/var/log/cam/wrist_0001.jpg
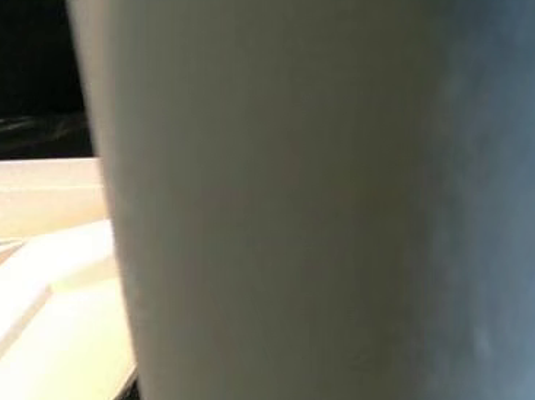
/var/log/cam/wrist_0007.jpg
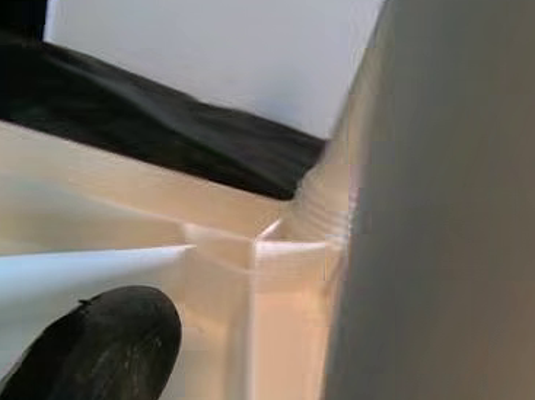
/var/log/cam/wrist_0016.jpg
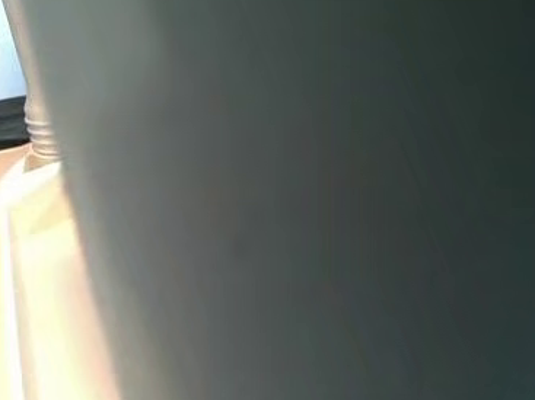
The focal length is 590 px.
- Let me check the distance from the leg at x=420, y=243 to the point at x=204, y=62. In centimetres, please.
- 2.2 cm
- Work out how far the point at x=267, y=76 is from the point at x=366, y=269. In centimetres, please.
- 1.7 cm
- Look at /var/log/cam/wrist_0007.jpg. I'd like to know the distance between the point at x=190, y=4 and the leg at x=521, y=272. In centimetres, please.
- 58.8 cm
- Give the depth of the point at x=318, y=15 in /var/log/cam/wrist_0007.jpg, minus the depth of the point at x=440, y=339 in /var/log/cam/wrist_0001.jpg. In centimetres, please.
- 54.0 cm
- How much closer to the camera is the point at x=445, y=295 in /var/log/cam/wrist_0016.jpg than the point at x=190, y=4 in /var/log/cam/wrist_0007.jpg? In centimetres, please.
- 54.9 cm
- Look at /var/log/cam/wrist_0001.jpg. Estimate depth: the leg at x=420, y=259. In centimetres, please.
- 4.9 cm
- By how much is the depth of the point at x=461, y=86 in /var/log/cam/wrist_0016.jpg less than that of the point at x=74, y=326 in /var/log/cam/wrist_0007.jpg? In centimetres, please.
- 3.6 cm
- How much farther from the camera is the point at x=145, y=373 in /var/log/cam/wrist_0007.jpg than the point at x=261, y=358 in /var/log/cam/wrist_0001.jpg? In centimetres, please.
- 2.5 cm
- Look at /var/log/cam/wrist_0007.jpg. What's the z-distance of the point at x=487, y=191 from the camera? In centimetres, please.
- 4.9 cm
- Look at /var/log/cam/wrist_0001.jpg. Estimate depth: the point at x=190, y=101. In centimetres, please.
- 4.4 cm
